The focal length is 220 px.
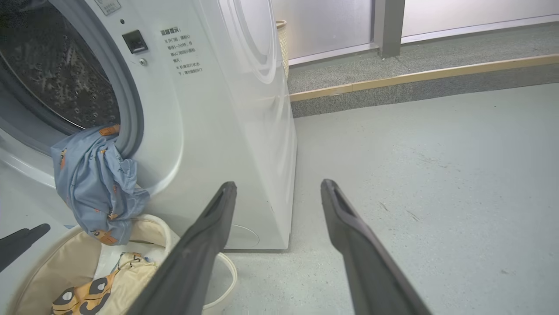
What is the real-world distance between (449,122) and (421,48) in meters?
0.485

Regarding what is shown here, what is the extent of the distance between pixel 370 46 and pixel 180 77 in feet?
3.610

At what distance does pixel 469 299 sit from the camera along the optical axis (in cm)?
36.2

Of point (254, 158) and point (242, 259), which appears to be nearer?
point (254, 158)

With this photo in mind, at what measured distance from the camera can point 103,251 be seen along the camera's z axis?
0.470 metres

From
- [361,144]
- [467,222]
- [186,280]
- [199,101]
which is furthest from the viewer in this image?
[361,144]

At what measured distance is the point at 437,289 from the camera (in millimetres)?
385

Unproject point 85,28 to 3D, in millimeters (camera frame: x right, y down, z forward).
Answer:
(-215, -143, 231)

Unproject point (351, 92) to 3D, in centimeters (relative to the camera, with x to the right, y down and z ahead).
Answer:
(31.0, -26.6, 89.8)

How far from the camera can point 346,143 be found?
775 mm

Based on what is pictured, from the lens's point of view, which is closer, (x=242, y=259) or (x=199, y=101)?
(x=199, y=101)

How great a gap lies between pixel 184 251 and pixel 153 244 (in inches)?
19.59

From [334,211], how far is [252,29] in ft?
1.146

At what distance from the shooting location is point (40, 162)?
15.84 inches

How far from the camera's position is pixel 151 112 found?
0.300 metres

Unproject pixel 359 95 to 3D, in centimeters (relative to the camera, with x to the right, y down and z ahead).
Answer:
(34.4, -25.5, 90.3)

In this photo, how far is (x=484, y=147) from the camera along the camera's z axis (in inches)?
24.22

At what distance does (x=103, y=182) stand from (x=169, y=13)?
0.309m

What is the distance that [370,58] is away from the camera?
1.040m

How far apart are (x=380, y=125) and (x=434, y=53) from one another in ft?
1.534

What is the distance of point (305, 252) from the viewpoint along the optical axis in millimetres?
496

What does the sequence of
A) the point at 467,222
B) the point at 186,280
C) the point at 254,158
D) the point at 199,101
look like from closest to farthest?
the point at 186,280
the point at 199,101
the point at 254,158
the point at 467,222
